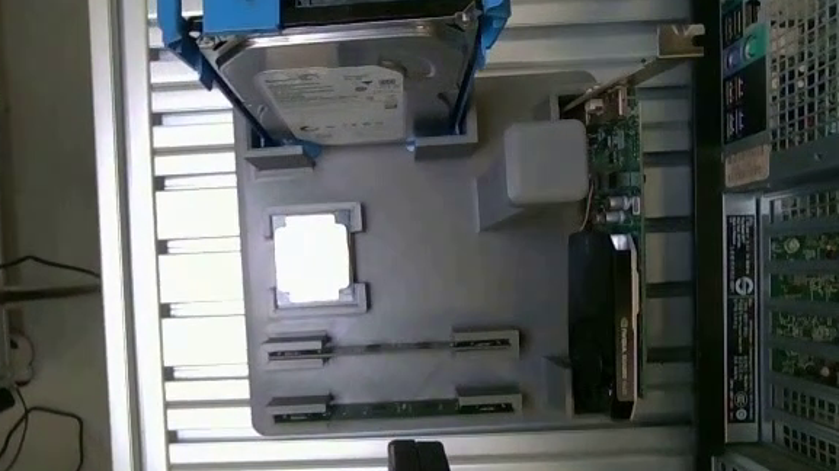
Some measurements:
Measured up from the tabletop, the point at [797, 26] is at 78 millimeters.
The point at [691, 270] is 0 millimeters above the tabletop.
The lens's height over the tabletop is 350 millimeters.
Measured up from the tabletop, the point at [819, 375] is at 62 millimeters.
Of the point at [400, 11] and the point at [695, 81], the point at [400, 11] is higher.
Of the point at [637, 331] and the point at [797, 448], the point at [637, 331] is higher.
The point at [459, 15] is 155 millimeters above the tabletop.
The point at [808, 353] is 55 millimeters above the tabletop.
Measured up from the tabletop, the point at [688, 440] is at 0 millimeters.
